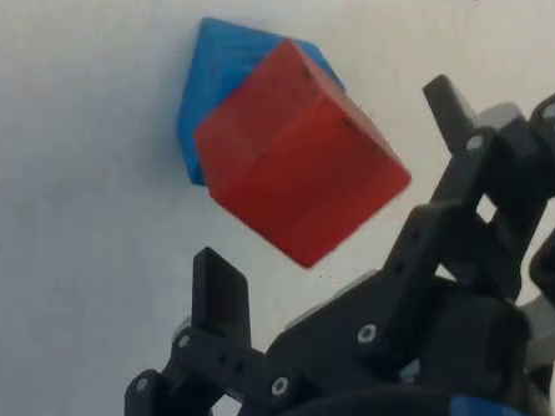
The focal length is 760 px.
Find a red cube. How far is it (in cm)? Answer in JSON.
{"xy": [294, 158], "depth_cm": 23.4}
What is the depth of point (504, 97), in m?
0.347
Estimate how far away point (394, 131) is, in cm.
34.9
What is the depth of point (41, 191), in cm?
33.8
